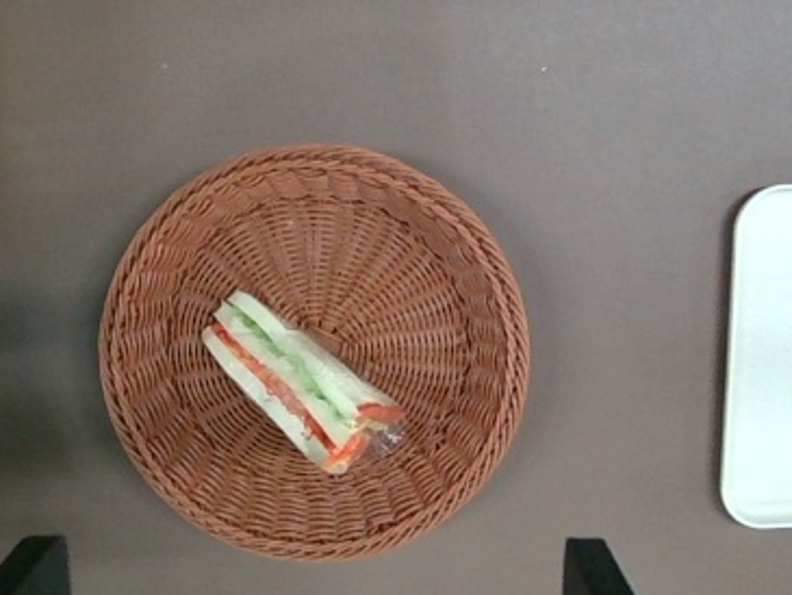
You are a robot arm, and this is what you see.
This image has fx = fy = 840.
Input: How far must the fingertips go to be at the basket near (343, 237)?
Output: 444 millimeters
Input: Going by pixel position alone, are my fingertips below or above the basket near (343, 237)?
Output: below
